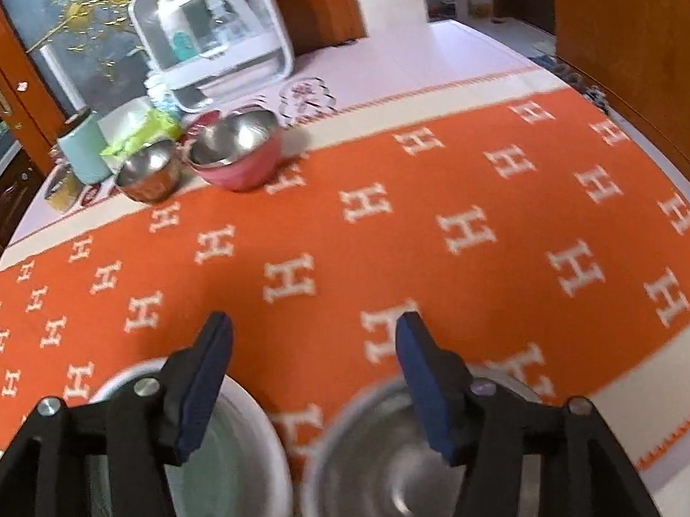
Give me the range from the camera to the white appliance at 208,21.
[A] 0.821 meters [B] 1.745 meters [C] 1.197 meters [D] 0.563 meters
=> [D] 0.563 meters
Give me the range from the camera to the steel bowl at 230,166.
[A] 3.718 meters [B] 0.376 meters [C] 1.732 meters [D] 0.807 meters
=> [B] 0.376 meters
Teleop here, how wide is the steel bowl at 230,166 so I can set the jaws?
[A] 0.031 meters [B] 0.109 meters [C] 0.058 meters [D] 0.017 meters
=> [B] 0.109 meters
How long would a straight line from the white appliance at 208,21 to the steel bowl at 230,166 be?
[A] 0.389 meters [B] 0.640 meters
=> [A] 0.389 meters
